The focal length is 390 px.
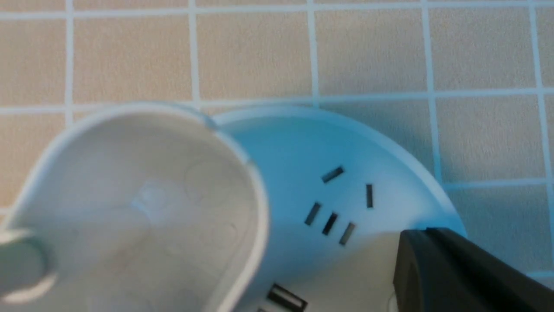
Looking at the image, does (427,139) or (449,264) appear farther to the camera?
(427,139)

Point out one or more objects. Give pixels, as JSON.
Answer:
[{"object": "pen-cup", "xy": [143, 208]}]

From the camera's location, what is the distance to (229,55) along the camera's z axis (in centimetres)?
14.7

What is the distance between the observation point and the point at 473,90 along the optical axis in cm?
15.3

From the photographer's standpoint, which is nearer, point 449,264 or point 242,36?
point 449,264

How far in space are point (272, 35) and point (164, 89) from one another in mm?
45

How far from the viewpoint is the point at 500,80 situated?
0.508 feet

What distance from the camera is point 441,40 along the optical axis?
0.15m

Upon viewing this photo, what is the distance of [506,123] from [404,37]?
5.2cm

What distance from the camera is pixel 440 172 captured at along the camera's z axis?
5.91 inches

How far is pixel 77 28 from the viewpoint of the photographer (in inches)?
5.68

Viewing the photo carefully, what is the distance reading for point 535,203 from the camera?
153 mm

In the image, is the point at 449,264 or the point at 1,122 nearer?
the point at 449,264

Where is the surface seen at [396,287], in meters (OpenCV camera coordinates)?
(0.035, 0.038, 0.118)

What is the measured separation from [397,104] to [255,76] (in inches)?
2.18

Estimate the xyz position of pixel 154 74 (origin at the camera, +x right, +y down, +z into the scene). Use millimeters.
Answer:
(-46, -32, 145)

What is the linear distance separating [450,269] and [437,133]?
0.231 ft

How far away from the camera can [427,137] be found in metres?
0.15
